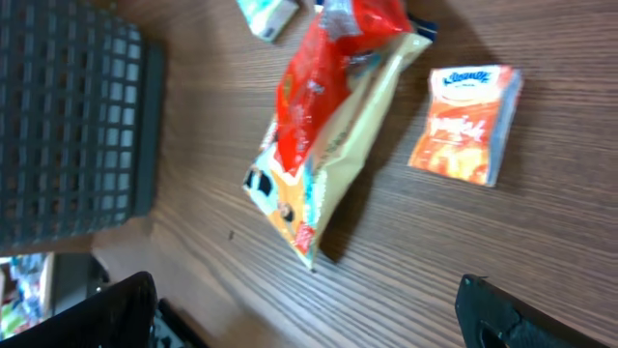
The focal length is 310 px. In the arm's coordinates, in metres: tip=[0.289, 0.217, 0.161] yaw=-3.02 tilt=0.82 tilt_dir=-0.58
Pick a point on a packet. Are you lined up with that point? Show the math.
Packet: pixel (458, 153)
Going straight down, the gripper lands at: (457, 232)
Gap right in the image ~ 0.010 m
Gap up in the image ~ 0.055 m
Image right, in the arm's axes = (cos(yaw), sin(yaw)) = (cos(-3.02), sin(-3.02)) = (-0.993, -0.121)
Image up, in the arm's axes = (-sin(yaw), cos(yaw)) = (0.121, -0.993)
Move = gap right * image right + gap up * image up = 0.010 * (-0.993, -0.121) + 0.055 * (0.121, -0.993) = (-0.003, -0.056) m
New position = tip + move = (0.289, 0.217) + (-0.003, -0.056) = (0.286, 0.161) m
Length of the move = sqrt((-0.003)**2 + (-0.056)**2) = 0.056 m
Lined up (within 0.02 m)? 0.056 >= 0.02, so no
